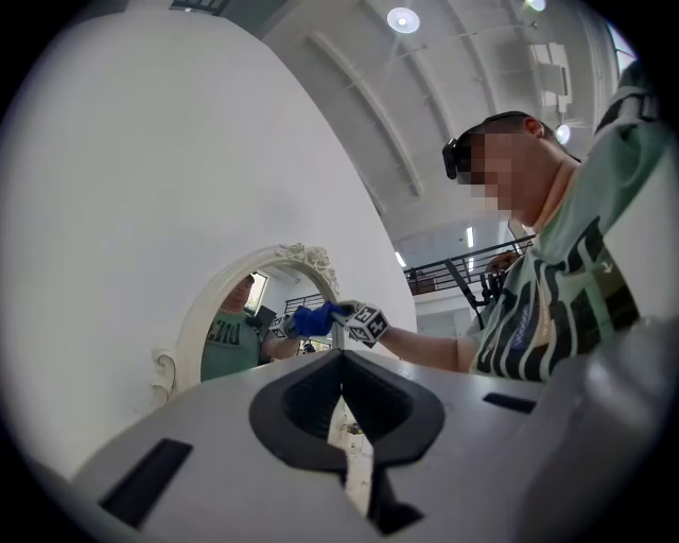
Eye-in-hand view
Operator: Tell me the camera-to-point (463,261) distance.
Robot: Somewhere near 3.76 m.
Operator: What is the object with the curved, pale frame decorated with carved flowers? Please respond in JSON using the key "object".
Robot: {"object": "mirror"}
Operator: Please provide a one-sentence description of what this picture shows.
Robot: A person in a green shirt with black and white stripes, wearing a device on the head, holds something blue against a mirror with an ornate cream frame, as seen from above a gripper in a white-walled room.
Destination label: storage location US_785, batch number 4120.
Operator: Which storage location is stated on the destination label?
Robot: US_785
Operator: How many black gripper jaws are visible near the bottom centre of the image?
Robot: Two jaws
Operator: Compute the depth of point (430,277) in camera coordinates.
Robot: Close to 4.14 m.
